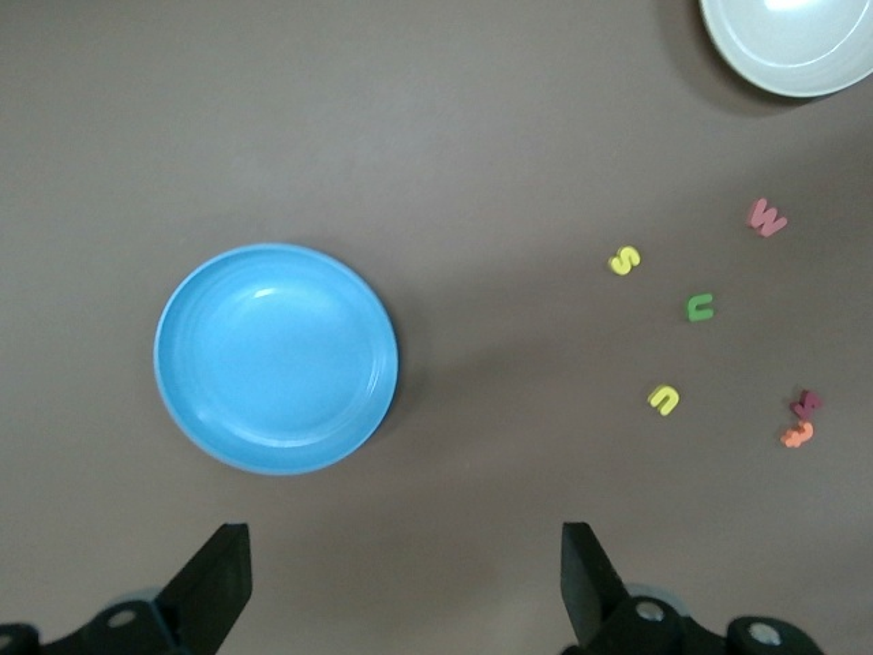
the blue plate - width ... 20 centimetres
